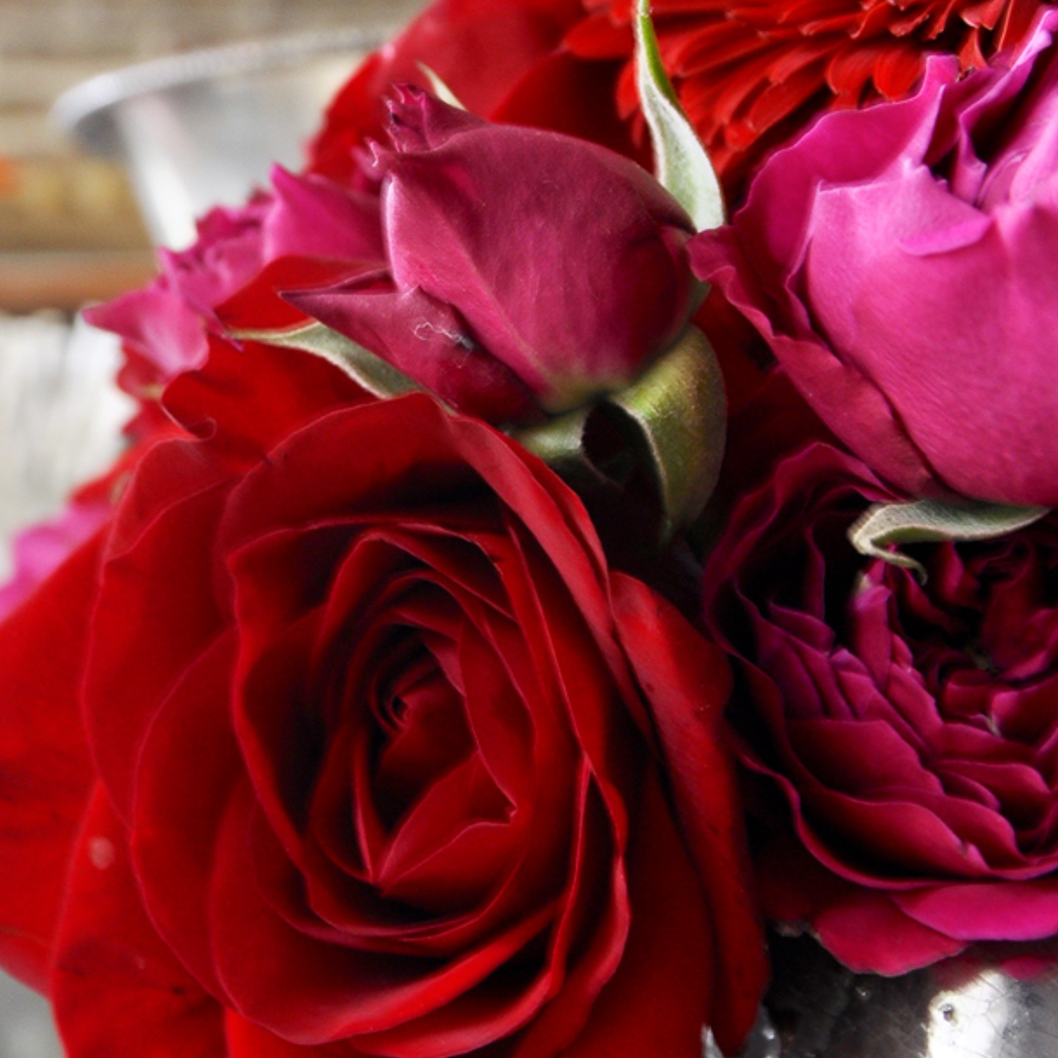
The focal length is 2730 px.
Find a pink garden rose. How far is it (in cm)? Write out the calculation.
Pixel: (512, 262)
Edges: (384, 228), (689, 311)
Size in the image = sqrt((689 - 384)^2 + (311 - 228)^2) = 316 px
Actual size ≈ 3.1 cm
Distance = focal length * actual size / size in the image = 2730 * 3.1 / 316 = 26.8 cm
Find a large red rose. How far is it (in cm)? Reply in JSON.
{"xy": [366, 845], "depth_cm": 28.1}
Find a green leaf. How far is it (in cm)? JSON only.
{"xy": [672, 120], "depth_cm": 29.3}
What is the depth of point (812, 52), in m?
0.304
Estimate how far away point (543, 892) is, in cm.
27.6
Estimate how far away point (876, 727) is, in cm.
26.7
